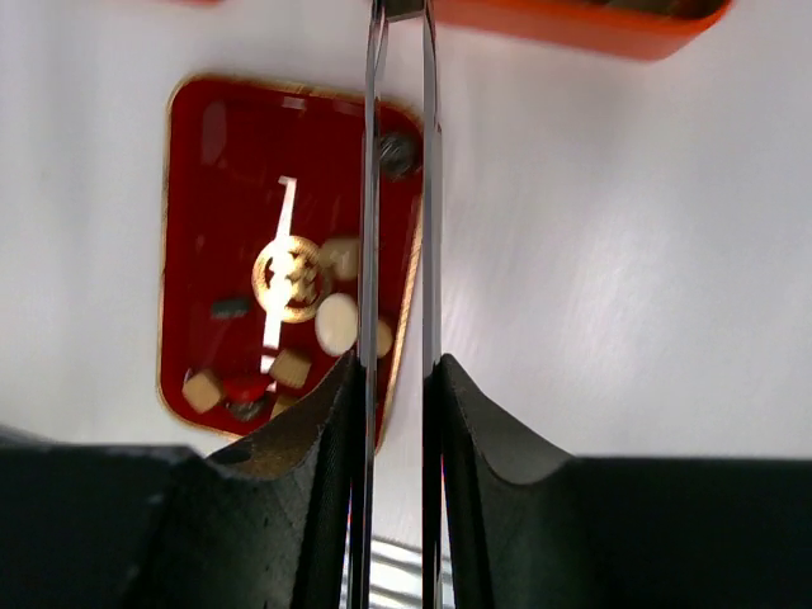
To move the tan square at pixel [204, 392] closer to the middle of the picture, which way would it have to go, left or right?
Right
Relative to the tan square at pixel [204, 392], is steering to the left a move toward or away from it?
Toward
